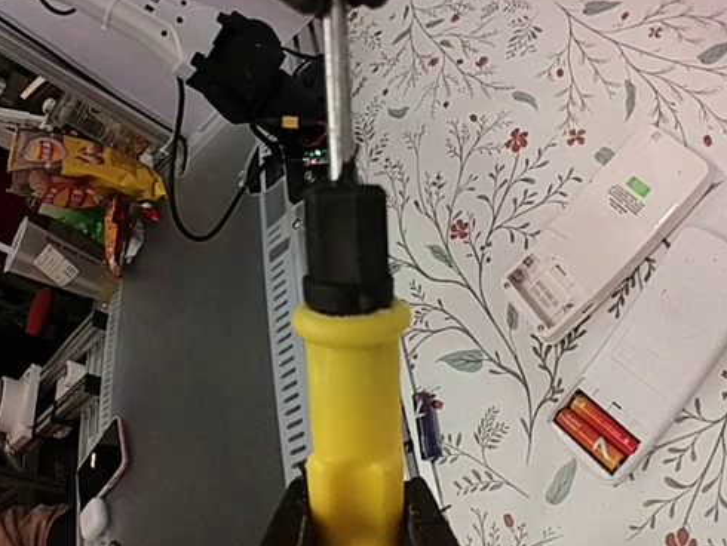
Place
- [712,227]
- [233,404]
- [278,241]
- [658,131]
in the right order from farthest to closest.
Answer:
[278,241]
[233,404]
[658,131]
[712,227]

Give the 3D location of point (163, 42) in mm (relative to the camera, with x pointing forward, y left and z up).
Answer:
(383, 173, 198)

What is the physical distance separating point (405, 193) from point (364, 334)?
33.4 cm

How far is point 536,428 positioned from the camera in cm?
26.2

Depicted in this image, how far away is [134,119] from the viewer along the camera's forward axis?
27.40 inches

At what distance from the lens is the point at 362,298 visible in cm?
7.3

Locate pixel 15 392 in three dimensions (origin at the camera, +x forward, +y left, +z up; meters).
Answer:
(0.789, 0.656, -0.238)

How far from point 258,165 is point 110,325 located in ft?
1.184

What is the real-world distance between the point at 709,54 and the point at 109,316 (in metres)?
0.806

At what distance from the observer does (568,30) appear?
34.2 cm

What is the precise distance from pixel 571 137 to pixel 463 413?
0.192 m

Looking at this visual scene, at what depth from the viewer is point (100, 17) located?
1.170 feet

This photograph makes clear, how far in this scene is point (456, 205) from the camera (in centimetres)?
35.9

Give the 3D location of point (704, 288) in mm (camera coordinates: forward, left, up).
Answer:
(209, -166, -10)

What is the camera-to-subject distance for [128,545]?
18.55 inches

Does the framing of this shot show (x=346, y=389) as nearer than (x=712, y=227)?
Yes

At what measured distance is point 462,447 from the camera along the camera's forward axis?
0.942 feet

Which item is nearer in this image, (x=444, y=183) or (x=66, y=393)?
(x=444, y=183)

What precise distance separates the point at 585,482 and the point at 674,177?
16.9cm

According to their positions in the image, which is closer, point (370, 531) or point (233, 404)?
point (370, 531)

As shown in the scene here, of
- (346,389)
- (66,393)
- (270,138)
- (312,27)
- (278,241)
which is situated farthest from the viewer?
(66,393)

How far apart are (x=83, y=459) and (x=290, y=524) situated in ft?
2.337

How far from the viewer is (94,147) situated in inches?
27.20
